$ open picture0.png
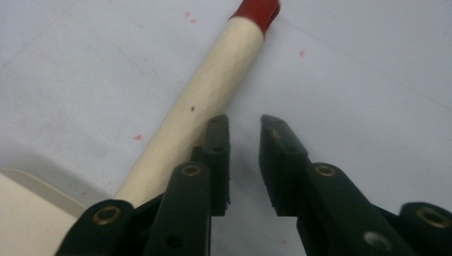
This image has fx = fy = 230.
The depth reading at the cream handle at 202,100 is 104 mm.
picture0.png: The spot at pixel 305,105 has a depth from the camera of 141 mm.
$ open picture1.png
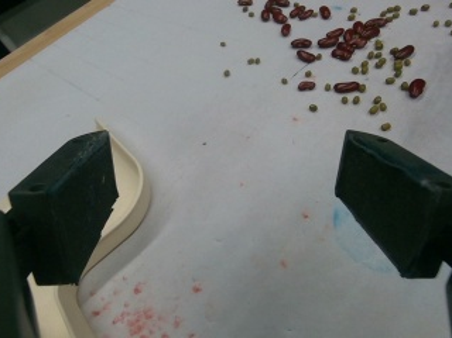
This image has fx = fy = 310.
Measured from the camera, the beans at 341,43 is 241 mm away.
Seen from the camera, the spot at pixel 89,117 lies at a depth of 257 mm.
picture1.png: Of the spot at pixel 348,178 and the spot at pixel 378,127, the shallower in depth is the spot at pixel 348,178.
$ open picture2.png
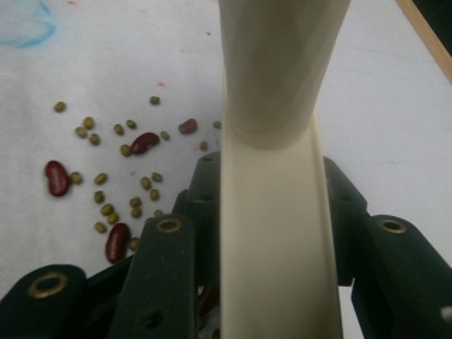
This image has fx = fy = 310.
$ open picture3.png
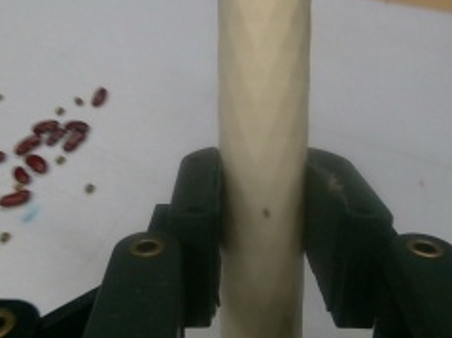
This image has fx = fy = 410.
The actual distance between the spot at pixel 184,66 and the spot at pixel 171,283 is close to 241 mm.
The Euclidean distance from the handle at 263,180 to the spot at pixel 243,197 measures 6 mm.
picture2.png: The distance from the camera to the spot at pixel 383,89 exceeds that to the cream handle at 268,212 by 184 mm.
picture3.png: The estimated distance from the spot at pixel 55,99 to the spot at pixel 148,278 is 241 mm.
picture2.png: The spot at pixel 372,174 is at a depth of 205 mm.
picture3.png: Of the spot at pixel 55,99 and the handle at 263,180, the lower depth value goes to the handle at 263,180.
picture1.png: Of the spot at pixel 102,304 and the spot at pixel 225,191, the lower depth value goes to the spot at pixel 102,304.
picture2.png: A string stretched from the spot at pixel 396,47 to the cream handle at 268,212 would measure 320 mm.
